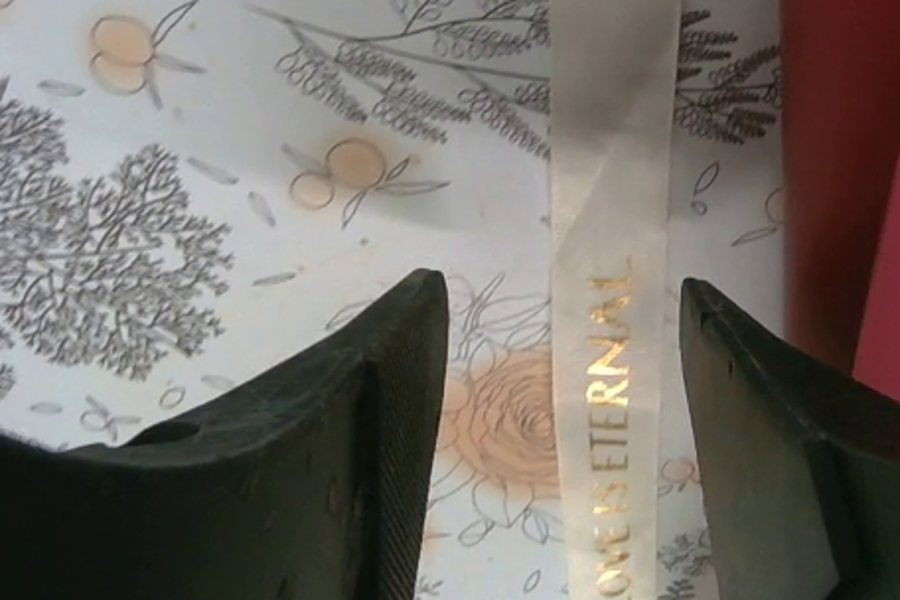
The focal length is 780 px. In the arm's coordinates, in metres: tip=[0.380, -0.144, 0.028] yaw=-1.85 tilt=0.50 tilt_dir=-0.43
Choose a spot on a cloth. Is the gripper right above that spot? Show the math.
Cloth: pixel (168, 14)
Where the gripper would land: (555, 249)
Offset right in the picture ≈ -0.072 m
Offset up in the picture ≈ 0.051 m
Picture right, in the arm's axes = (cos(yaw), sin(yaw)) = (cos(-1.85), sin(-1.85)) = (-0.276, -0.961)
Picture up, in the arm's axes = (-sin(yaw), cos(yaw)) = (0.961, -0.276)
Move = offset right * picture right + offset up * picture up = -0.072 * (-0.276, -0.961) + 0.051 * (0.961, -0.276) = (0.069, 0.055) m
Target = tip + move = (0.380, -0.144) + (0.069, 0.055) = (0.449, -0.089) m
Distance to move = sqrt(0.069^2 + 0.055^2) = 0.088 m
Lined up (within 0.02 m)? 0.088 >= 0.02, so no
